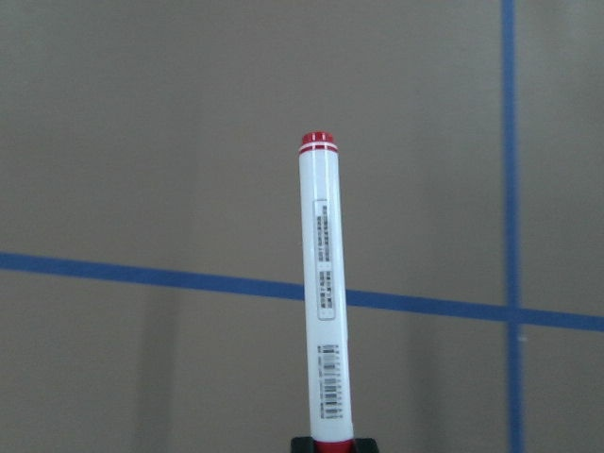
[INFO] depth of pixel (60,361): 26.7 cm
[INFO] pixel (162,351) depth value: 27.6 cm
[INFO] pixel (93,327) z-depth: 27.2 cm
